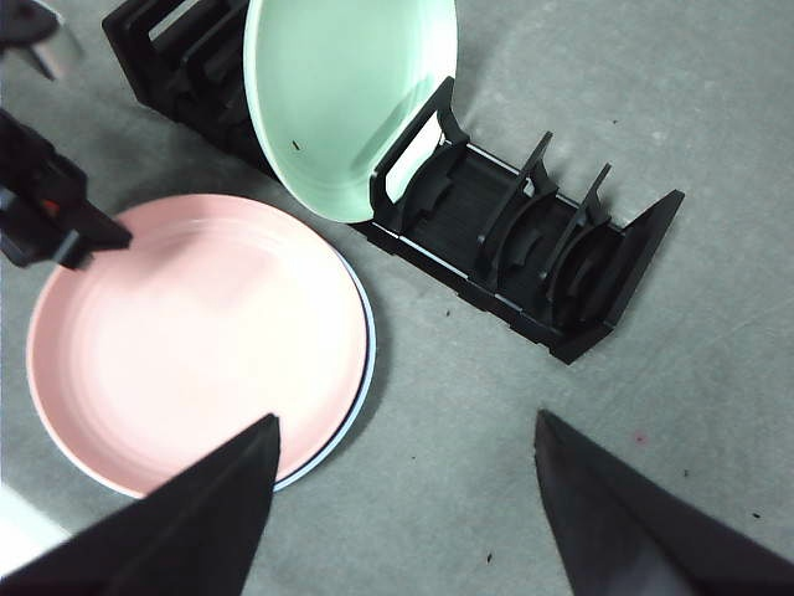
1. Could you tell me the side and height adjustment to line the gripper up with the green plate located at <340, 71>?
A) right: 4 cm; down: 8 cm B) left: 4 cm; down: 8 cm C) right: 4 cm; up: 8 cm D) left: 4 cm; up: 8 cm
D) left: 4 cm; up: 8 cm
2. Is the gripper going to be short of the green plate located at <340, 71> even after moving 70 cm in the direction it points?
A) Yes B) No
B) No
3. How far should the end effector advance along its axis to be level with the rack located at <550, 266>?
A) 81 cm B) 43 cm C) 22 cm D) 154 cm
C) 22 cm
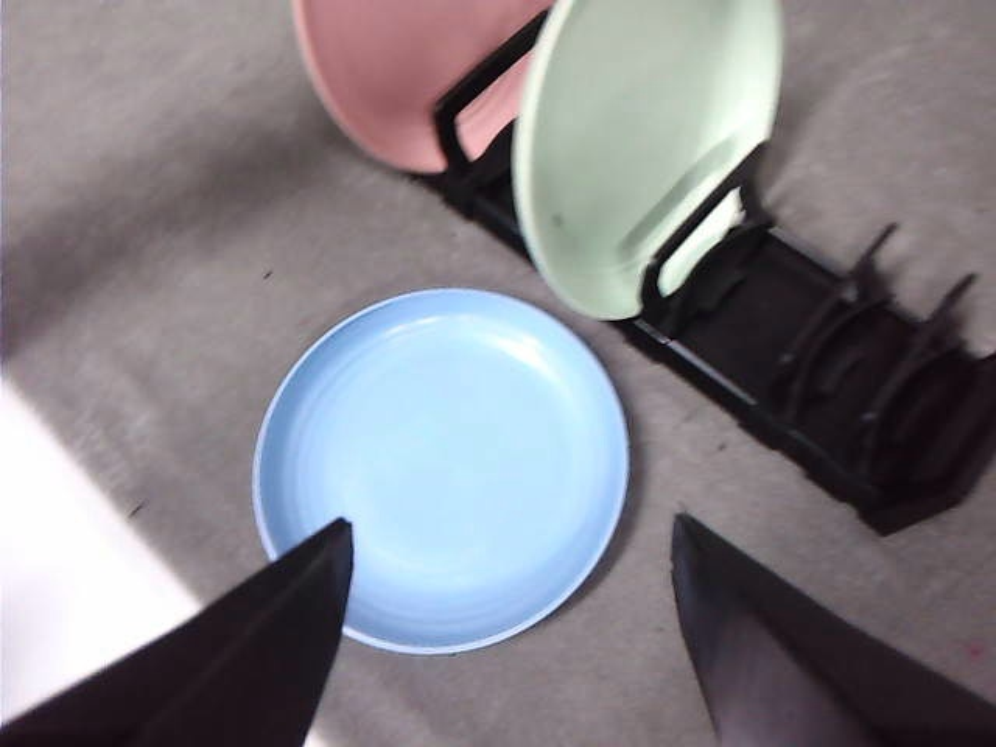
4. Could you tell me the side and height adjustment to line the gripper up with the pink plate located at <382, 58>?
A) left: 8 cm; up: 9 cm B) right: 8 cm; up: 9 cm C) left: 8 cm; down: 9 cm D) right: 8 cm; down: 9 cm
A) left: 8 cm; up: 9 cm
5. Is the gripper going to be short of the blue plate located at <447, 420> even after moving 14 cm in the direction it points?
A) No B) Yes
B) Yes
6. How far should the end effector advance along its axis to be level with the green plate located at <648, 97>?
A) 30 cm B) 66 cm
A) 30 cm
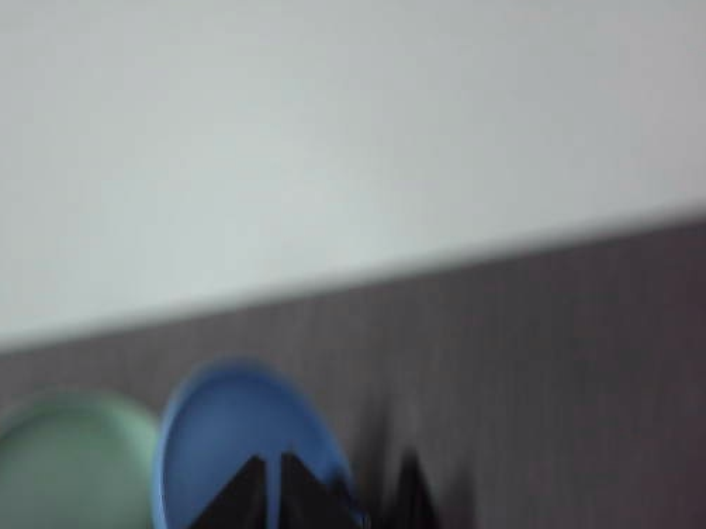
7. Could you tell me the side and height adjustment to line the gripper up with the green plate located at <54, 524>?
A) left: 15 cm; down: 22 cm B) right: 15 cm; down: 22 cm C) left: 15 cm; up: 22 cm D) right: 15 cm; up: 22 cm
A) left: 15 cm; down: 22 cm
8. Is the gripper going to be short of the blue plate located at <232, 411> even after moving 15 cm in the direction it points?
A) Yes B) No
A) Yes
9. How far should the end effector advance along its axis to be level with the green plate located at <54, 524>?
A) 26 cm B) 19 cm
A) 26 cm
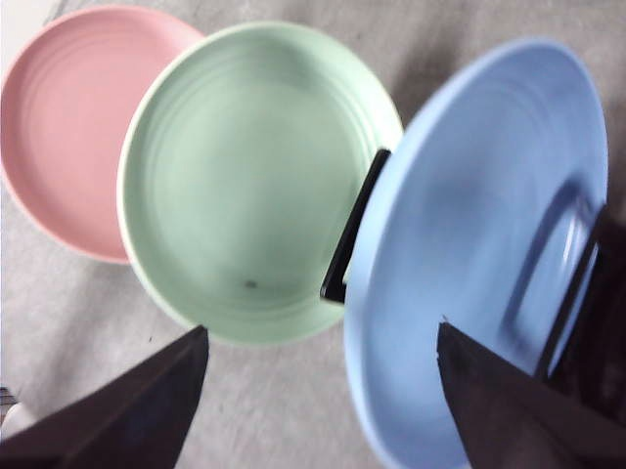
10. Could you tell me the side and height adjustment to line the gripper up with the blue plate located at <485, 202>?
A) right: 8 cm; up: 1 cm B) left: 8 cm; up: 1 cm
A) right: 8 cm; up: 1 cm
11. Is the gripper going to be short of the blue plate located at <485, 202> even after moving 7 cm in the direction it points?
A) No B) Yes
B) Yes
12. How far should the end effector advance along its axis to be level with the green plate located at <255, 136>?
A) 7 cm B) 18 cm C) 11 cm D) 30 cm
B) 18 cm
